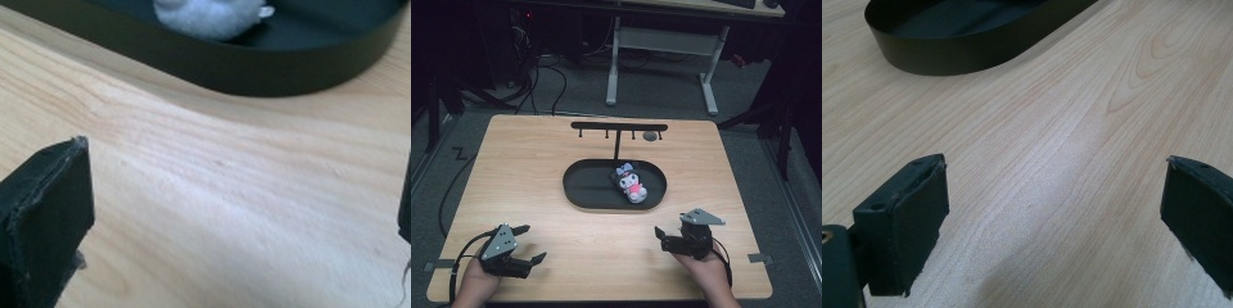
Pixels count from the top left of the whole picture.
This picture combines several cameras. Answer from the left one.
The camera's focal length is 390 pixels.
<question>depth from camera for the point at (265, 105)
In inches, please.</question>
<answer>7.1 inches or so.</answer>
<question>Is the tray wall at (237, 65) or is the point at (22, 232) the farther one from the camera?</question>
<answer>The tray wall at (237, 65), it's more distant.</answer>
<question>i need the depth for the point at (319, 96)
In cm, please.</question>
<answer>I'd say 18.2 centimetres.</answer>
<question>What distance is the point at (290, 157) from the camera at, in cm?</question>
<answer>Close to 16.5 centimetres.</answer>
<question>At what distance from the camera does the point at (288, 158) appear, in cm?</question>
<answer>Approximately 16.5 centimetres.</answer>
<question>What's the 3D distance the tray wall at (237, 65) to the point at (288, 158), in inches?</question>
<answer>Looks like 1.8 inches.</answer>
